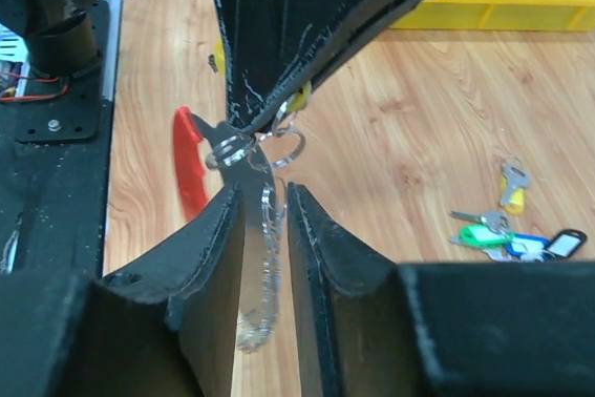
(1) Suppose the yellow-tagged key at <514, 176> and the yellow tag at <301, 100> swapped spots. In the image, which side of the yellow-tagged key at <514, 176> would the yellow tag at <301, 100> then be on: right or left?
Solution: Right.
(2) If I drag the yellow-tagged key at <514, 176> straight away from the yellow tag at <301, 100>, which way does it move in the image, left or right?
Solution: Right.
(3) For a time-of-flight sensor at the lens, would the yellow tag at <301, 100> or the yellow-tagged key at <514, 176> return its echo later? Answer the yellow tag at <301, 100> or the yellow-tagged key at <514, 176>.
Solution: The yellow-tagged key.
